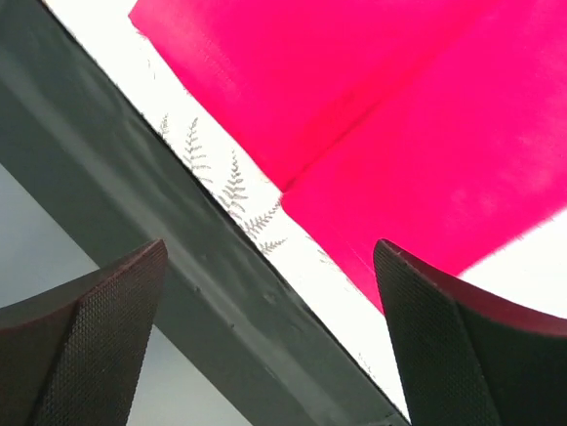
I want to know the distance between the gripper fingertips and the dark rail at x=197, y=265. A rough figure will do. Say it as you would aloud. Fourteen centimetres.
